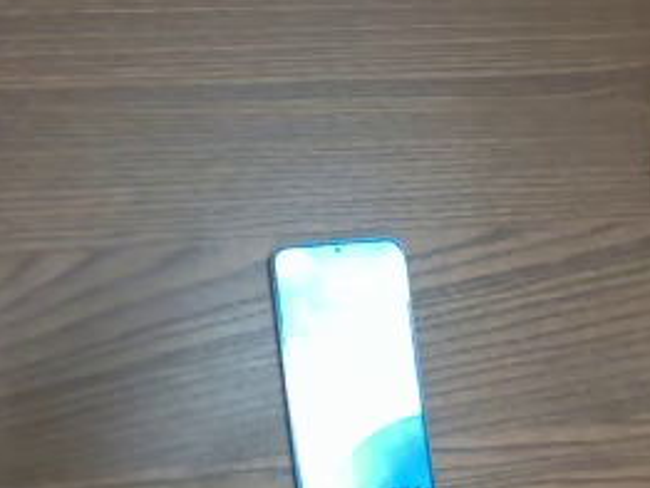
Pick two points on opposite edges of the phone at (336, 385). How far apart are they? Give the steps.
Actual span ≈ 7.5 cm
Edges: (287, 392), (420, 375)
Span in the image = √((420 − 287)² + (392 − 375)²) = 134 px
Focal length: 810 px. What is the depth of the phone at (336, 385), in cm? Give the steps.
Distance = focal length × actual span ÷ span in the image = 810 × 7.5 ÷ 134 = 45.3 cm
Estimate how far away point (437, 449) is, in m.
0.458
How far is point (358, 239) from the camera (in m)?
0.461
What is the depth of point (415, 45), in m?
0.482
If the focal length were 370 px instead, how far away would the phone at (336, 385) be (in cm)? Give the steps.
Distance = focal length × actual span ÷ span in the image = 370 × 7.5 ÷ 134 = 20.7 cm
